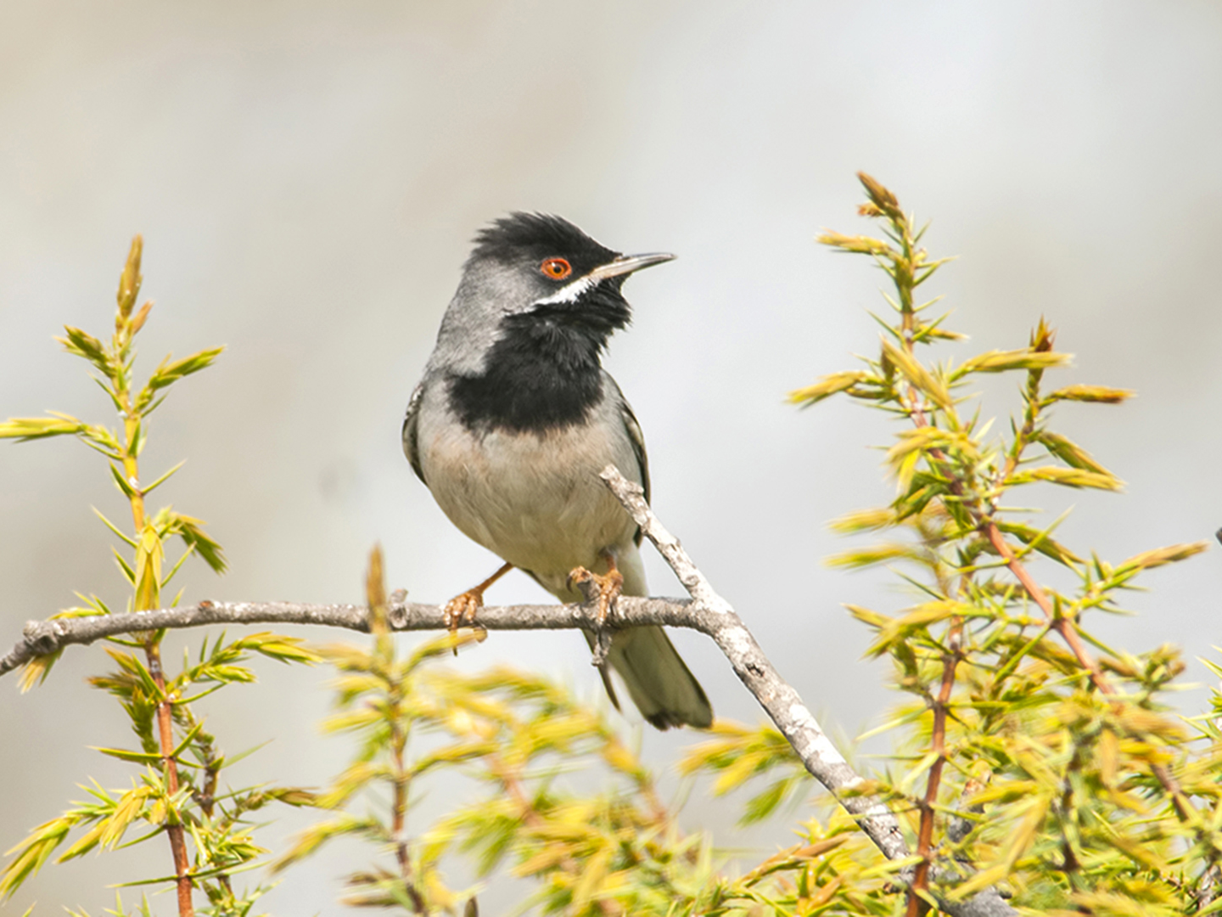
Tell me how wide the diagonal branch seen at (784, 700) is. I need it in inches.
Approximately 0.4 inches.

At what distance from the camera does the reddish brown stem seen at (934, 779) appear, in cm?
Approximately 29.9 centimeters.

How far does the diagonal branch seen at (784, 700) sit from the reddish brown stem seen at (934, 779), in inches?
Approximately 3.0 inches.

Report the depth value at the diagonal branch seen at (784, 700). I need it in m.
Approximately 0.369 meters.

